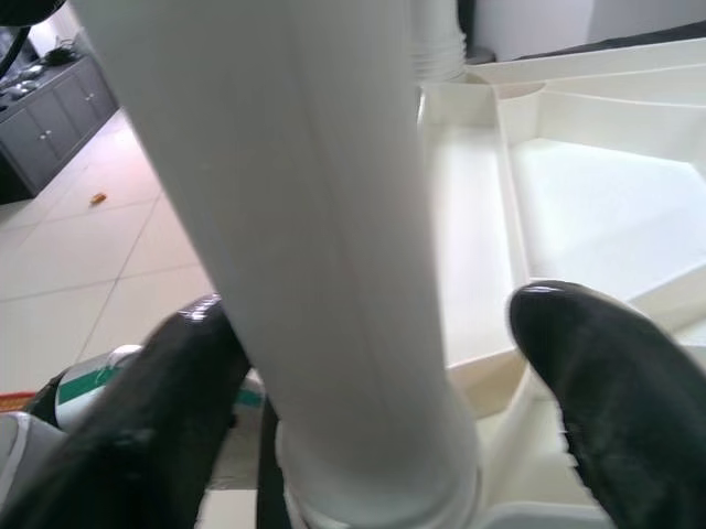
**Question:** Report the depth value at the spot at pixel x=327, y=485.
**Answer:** 87 mm

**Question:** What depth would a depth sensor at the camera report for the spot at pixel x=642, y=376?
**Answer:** 66 mm

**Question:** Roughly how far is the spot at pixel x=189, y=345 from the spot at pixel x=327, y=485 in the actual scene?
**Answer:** 40 mm

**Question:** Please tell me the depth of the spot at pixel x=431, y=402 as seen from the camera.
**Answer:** 80 mm

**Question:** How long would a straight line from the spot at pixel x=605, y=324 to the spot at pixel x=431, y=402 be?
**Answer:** 32 mm

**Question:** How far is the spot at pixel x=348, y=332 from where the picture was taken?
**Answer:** 63 mm

